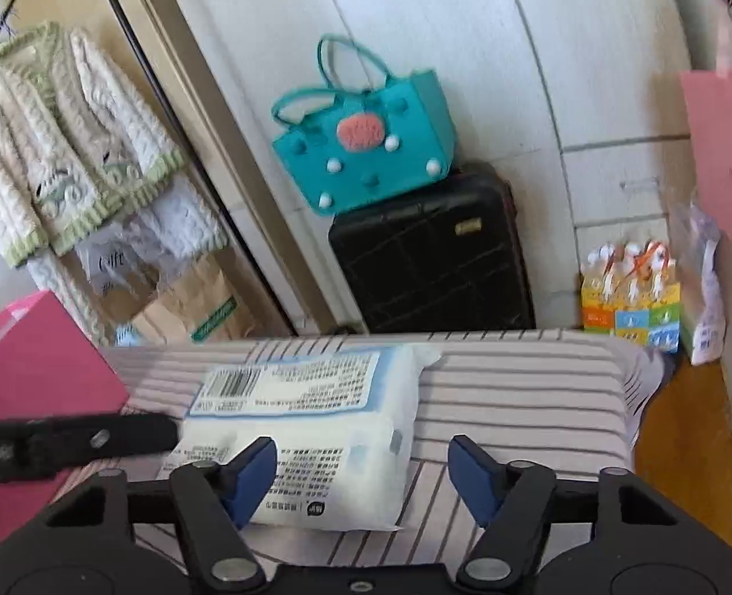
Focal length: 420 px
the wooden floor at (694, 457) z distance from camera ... 26.5 inches.
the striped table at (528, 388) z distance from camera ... 7.1 inches.
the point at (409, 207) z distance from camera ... 30.8 inches.
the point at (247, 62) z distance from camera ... 34.7 inches.
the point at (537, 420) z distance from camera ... 6.5 inches.
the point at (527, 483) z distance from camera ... 3.2 inches.
